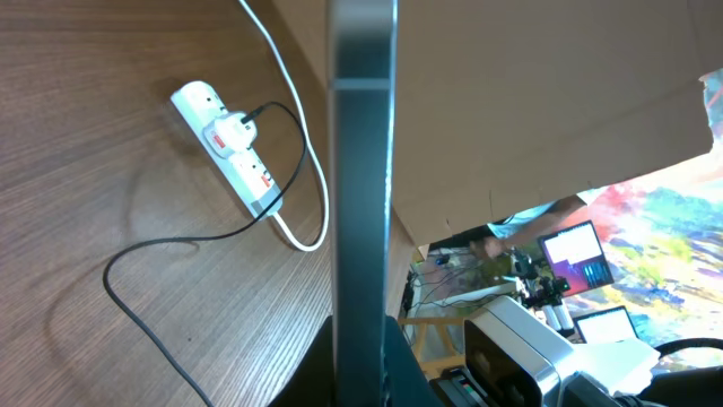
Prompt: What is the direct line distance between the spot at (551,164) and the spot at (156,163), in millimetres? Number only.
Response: 762

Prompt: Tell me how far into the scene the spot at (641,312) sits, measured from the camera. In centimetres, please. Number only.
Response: 253.1

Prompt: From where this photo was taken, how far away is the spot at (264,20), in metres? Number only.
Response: 0.733

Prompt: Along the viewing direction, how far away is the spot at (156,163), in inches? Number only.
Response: 16.7

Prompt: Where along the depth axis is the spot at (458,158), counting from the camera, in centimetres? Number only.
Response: 85.3

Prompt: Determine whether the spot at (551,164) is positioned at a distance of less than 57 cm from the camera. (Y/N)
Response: N.

